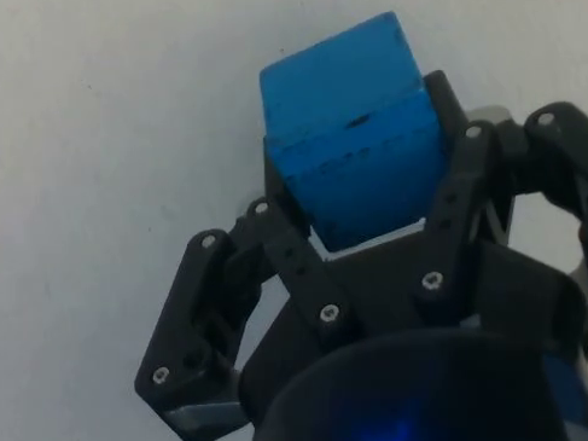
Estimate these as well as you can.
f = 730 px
Estimate how far from the lens the point at column 168, row 56 is. (in centimeters) Return JSON. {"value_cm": 37.5}
How far does the camera sit from the point at column 430, row 1 (centimeters)? Return JSON. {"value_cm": 36.3}
Checking: how far is the point at column 321, row 3 from my camera right now (centimeters)? Return JSON. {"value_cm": 36.1}
